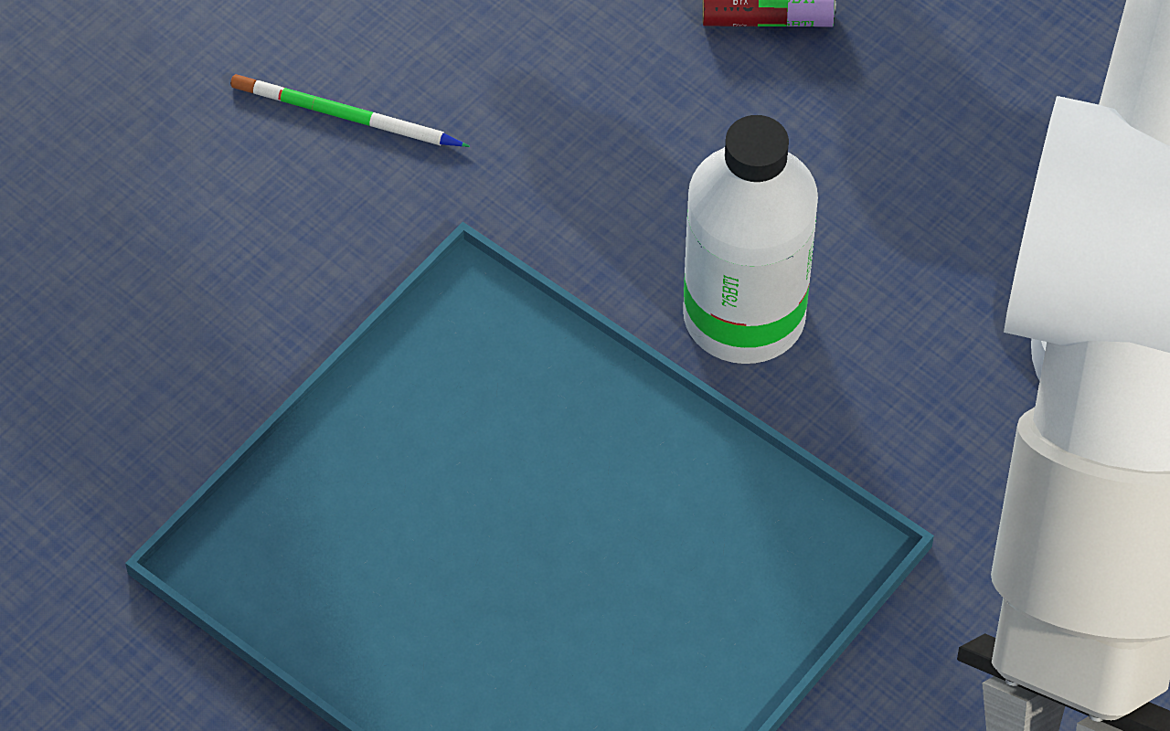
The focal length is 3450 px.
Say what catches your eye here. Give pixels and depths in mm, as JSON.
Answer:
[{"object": "battery", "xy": [769, 13], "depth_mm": 1840}, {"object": "bottle", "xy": [749, 245], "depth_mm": 1653}]

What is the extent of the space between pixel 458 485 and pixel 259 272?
0.166m

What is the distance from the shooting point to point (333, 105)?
1818 mm

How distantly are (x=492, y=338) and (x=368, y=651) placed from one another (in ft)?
0.611

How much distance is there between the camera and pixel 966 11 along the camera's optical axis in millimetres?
1861

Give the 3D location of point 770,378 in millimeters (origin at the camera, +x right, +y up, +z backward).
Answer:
(93, -7, -1737)

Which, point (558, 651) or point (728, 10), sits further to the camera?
point (728, 10)

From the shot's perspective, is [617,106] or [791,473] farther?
[617,106]

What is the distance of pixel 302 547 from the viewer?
1.681 m

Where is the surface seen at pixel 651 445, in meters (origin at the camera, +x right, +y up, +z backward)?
(0.033, -0.040, -1.712)

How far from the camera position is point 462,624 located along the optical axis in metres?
1.659

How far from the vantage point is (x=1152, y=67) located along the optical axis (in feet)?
3.720

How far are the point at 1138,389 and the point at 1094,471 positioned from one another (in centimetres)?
3.2

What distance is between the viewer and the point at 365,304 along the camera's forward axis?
176.0 centimetres

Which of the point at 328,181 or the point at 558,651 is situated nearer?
the point at 558,651

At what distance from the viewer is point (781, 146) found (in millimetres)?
1630

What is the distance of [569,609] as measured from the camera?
1664 mm

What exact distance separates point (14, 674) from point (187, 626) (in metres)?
0.085
